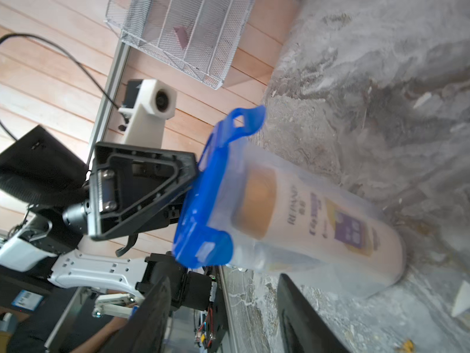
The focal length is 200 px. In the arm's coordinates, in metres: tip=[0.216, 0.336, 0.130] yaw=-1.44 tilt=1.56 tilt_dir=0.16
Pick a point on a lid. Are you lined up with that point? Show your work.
Lid: pixel (202, 246)
Where the gripper would land, going straight down: (407, 343)
Offset right in the image ≈ 0.007 m (measured in the arm's xy plane; from this camera angle, the point appears left of the landing spot)
Offset up in the image ≈ 0.010 m
Image right, in the arm's axes = (cos(yaw), sin(yaw)) = (cos(-1.44), sin(-1.44)) = (0.130, -0.991)
Image up, in the arm's axes = (-sin(yaw), cos(yaw)) = (0.991, 0.130)
Move = offset right * image right + offset up * image up = 0.007 * (0.130, -0.991) + 0.010 * (0.991, 0.130) = (0.011, -0.006) m
Target = tip + move = (0.216, 0.336) + (0.011, -0.006) = (0.227, 0.330) m
Length of the move = sqrt(0.011^2 + (-0.006)^2) = 0.013 m
Lined up (within 0.02 m)? 0.013 < 0.02, so yes
